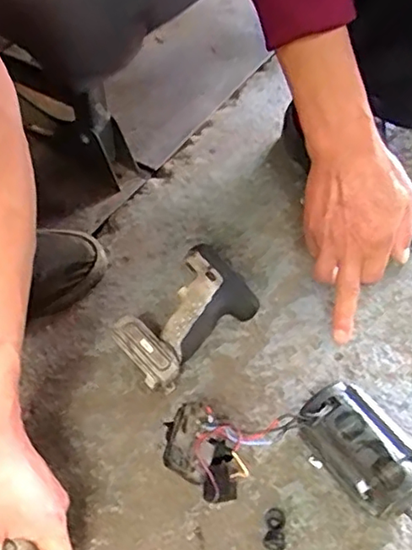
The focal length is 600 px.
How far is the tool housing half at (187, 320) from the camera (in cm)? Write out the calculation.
Opposite edges: (133, 363), (236, 271)
Real span ≈ 14.3 cm
Span in pixels = sqrt((236 - 133)^2 + (363 - 271)^2) = 138 px
Depth = focal length * real span / span in pixels = 600 * 14.3 / 138 = 62.2 cm
